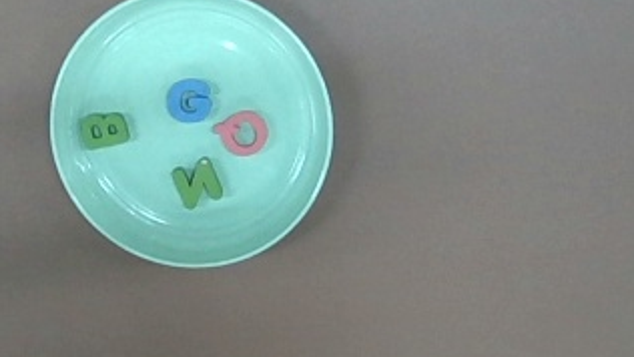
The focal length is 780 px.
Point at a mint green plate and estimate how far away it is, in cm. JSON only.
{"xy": [191, 109], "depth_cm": 56.0}
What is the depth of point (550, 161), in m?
0.558
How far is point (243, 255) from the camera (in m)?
0.559
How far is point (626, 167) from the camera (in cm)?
55.6
